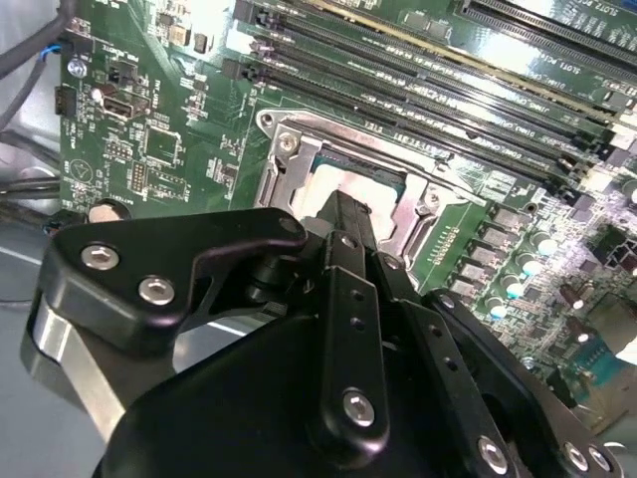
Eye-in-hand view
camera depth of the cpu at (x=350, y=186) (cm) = 17.9
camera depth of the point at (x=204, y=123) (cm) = 18.2
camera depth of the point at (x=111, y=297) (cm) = 6.5
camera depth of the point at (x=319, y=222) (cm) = 13.6
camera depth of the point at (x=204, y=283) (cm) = 9.2
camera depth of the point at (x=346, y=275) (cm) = 9.8
